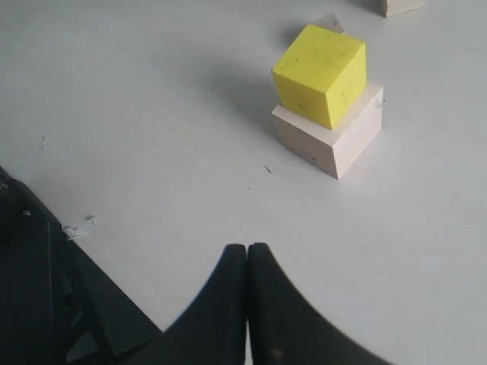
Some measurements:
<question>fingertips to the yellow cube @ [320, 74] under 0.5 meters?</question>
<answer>Yes</answer>
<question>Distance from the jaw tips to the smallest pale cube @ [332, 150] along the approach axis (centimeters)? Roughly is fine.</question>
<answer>25 centimeters</answer>
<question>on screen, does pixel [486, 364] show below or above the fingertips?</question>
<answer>Below</answer>
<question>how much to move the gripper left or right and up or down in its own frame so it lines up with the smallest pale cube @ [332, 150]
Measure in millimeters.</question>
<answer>88 millimeters to the right / 37 millimeters down</answer>
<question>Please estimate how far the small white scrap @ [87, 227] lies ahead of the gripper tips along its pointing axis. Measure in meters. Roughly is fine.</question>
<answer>0.34 meters</answer>
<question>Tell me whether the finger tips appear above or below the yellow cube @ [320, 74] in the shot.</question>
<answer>Below</answer>
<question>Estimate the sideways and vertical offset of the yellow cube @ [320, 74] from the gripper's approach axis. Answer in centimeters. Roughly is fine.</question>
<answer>7 centimeters to the right / 4 centimeters up</answer>
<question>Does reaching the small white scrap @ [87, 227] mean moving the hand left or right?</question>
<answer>Left</answer>
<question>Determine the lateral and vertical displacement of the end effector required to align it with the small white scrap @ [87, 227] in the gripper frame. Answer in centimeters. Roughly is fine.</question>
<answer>20 centimeters to the left / 17 centimeters down</answer>
